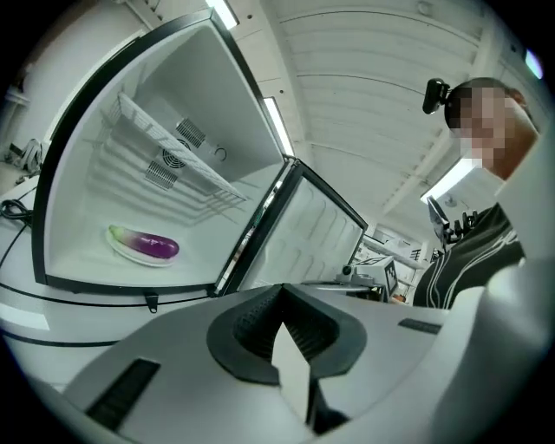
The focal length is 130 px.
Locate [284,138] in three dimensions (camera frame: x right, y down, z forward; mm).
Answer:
(82, -1111, 1594)

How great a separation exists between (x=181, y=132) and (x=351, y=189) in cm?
276.0

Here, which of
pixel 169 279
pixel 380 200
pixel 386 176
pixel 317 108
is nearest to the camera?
pixel 169 279

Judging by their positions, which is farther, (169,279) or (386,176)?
(386,176)

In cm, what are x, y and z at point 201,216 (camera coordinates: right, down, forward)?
(-22.5, -1.2, 35.0)

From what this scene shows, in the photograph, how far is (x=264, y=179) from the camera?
0.313 m

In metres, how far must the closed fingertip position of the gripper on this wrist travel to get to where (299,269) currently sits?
0.234

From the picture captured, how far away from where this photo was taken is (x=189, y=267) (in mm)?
246

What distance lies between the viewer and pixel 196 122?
0.765 ft

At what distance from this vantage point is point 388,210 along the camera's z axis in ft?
6.776

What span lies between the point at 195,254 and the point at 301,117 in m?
1.765

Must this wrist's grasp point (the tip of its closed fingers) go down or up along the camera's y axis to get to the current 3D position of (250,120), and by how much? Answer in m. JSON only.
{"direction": "up", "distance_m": 0.243}

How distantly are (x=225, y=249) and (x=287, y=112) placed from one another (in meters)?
1.961

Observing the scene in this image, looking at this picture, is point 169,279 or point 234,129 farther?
point 234,129

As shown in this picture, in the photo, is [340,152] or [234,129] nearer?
[234,129]

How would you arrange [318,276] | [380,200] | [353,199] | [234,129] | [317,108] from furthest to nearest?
[353,199] > [380,200] > [317,108] > [318,276] > [234,129]

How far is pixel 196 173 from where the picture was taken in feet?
0.978

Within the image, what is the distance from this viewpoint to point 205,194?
351mm

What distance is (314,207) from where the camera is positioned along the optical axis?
0.329 m

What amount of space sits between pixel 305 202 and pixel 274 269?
178mm

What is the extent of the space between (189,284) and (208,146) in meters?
0.332

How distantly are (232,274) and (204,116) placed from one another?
36.0cm

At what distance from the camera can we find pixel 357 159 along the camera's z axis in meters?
1.657

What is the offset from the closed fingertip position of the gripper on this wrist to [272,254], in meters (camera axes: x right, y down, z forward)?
(-0.022, 0.024, 0.183)

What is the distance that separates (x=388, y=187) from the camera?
67.97 inches

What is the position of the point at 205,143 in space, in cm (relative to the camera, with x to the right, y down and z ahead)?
(-18.7, -19.9, 28.4)

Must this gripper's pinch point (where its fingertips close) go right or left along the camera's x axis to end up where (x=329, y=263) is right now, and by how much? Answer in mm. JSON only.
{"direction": "right", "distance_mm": 140}
